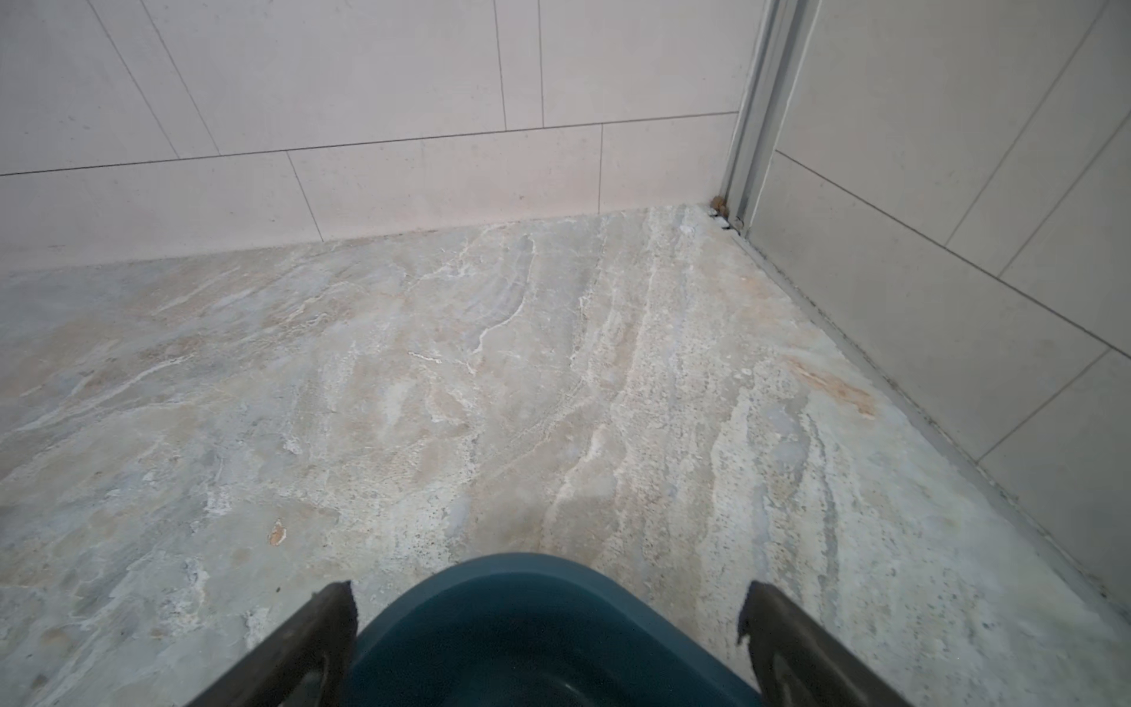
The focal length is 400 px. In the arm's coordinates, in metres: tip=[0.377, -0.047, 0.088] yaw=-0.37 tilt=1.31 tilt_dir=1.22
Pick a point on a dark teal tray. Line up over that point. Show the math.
Dark teal tray: pixel (532, 569)
Spot straight below the gripper: (551, 696)
Error right in the picture ~ -0.002 m
Error up in the picture ~ 0.012 m
Picture right, in the arm's axes = (cos(yaw), sin(yaw)) = (cos(-0.37), sin(-0.37)) = (0.932, -0.362)
Picture up, in the arm's axes = (-sin(yaw), cos(yaw)) = (0.362, 0.932)
Move = error right * picture right + error up * picture up = -0.002 * (0.932, -0.362) + 0.012 * (0.362, 0.932) = (0.002, 0.012) m
Goal = tip + move = (0.377, -0.047) + (0.002, 0.012) = (0.379, -0.035) m
Distance to move = sqrt(0.002**2 + 0.012**2) = 0.012 m
Already lined up (within 0.02 m)? 0.012 < 0.02, so yes
